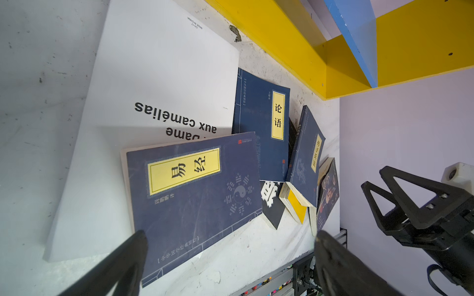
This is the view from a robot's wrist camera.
**Question:** Suppose the image is cut down the middle and the two halves trade places. Would the part of the blue board at x=353, y=14 then sit in the right-hand half?
**Answer:** no

**Question:** Suppose the white book at x=162, y=93 is dragged straight away from the navy book at x=262, y=99. Which way does it move in the camera's view, right or left?
**Answer:** left

**Question:** If a perception system reported the navy book at x=262, y=99's side relative to the gripper in the camera view with left and right swapped by a bug, which side would it report, right or left?
**Answer:** left

**Question:** Would a stick that only spans the distance from the camera to the white book at x=162, y=93 be long enough to touch the navy book at x=262, y=99 from the camera?
**Answer:** no

**Question:** Consider two claims. First: the navy book at x=262, y=99 is farther from the lens than the white book at x=162, y=93. Second: the white book at x=162, y=93 is farther from the lens than the navy book at x=262, y=99. Which one is wrong, the second claim or the first claim?
**Answer:** the second claim

